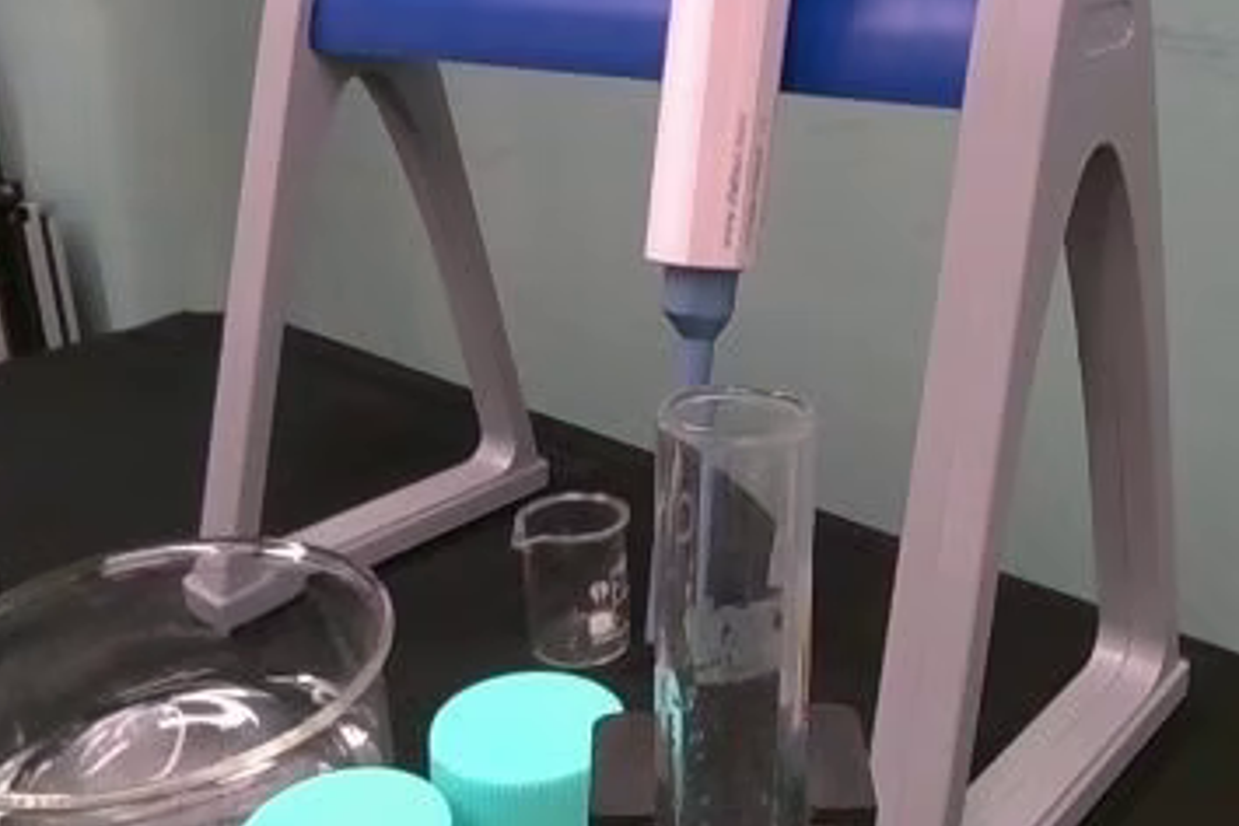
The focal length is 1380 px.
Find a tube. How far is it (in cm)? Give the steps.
Location: (736, 463)
Endpoints: (659, 710), (806, 710)
Size in pixels = 806 - 659 = 147 px
True size: about 1.6 cm
Distance from the camera = focal length * true size / size in pixels = 1380 * 1.6 / 147 = 15.0 cm
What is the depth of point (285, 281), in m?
0.49
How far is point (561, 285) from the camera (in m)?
1.08
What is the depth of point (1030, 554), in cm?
83.6
